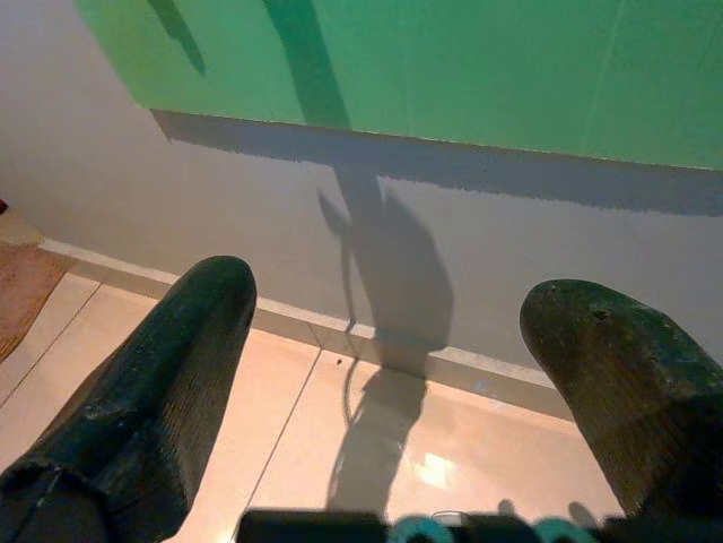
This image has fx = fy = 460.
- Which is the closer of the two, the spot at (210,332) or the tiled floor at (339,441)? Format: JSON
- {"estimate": "spot at (210,332)"}
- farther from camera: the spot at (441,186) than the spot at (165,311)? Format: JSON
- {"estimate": true}
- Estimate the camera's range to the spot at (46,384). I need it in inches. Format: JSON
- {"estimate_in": 34.2}
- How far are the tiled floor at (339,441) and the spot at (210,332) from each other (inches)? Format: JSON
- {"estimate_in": 27.0}
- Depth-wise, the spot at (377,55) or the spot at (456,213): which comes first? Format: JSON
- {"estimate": "spot at (377,55)"}
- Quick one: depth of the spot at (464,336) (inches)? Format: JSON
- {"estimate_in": 24.1}
